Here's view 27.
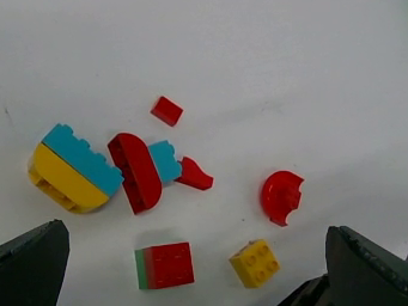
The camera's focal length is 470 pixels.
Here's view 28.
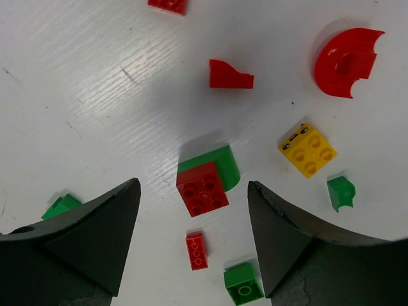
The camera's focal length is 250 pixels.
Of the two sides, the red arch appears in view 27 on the left.
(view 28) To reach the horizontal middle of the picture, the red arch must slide left.
